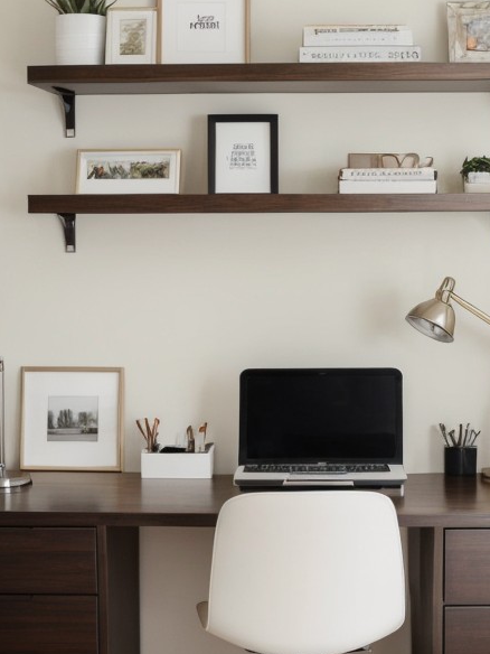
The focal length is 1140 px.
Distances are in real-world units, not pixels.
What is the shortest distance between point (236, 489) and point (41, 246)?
91 cm

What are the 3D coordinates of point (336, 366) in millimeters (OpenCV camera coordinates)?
(260, 114, 3246)

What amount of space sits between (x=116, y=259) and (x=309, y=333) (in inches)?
23.1

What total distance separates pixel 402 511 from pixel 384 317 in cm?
70

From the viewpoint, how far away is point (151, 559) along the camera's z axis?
10.7ft

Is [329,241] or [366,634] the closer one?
[366,634]

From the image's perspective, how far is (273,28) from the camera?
3208 millimetres

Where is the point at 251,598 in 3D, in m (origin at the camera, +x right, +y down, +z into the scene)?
(0.01, 0.61, 2.52)

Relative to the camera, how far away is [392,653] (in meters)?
3.23

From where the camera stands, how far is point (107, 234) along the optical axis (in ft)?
10.7

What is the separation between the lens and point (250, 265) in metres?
3.24

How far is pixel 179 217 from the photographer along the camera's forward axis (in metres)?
3.24

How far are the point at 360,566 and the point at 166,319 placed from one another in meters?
1.06

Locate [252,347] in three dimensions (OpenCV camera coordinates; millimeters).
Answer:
(21, 59, 3242)

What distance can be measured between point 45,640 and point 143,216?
1.21 metres

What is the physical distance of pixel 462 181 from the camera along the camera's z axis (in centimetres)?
316

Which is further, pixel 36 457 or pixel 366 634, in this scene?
pixel 36 457

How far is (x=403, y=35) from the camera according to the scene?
3.01 meters

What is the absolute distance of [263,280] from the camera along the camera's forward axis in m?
3.24

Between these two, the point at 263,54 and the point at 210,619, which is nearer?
the point at 210,619

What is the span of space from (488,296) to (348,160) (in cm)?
55
